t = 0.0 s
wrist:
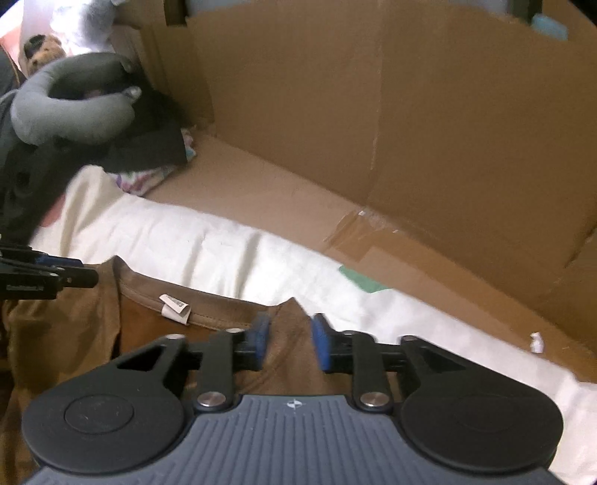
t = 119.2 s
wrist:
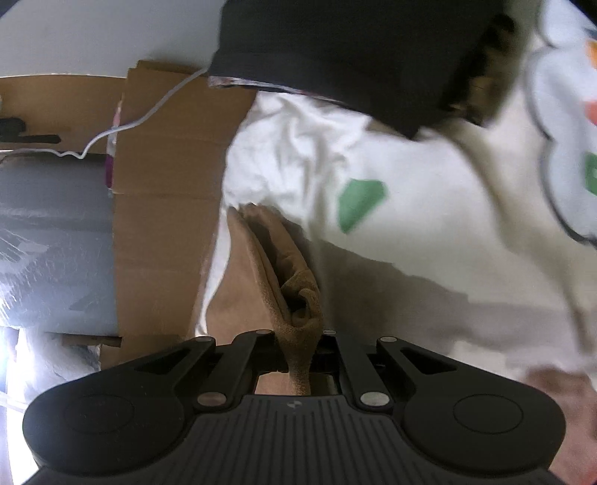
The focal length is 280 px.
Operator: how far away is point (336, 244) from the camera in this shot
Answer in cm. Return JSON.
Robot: {"estimate_cm": 22.8}
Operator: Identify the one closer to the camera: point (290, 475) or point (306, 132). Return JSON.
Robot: {"estimate": "point (290, 475)"}
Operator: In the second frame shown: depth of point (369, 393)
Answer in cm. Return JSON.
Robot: {"estimate_cm": 5.7}
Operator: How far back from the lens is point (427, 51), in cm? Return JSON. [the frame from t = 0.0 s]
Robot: {"estimate_cm": 14.6}
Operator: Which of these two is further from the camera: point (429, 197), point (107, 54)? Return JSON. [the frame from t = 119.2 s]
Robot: {"estimate": "point (107, 54)"}
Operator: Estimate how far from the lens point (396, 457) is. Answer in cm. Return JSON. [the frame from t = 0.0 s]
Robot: {"estimate_cm": 3.8}
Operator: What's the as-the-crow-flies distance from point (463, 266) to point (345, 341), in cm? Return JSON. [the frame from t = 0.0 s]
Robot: {"estimate_cm": 20.6}
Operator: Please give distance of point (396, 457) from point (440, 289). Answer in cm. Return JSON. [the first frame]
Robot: {"estimate_cm": 21.6}
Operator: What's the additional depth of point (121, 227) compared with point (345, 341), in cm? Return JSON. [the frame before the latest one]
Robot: {"estimate_cm": 18.7}
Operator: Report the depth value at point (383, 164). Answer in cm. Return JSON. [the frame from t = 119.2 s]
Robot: {"estimate_cm": 17.6}
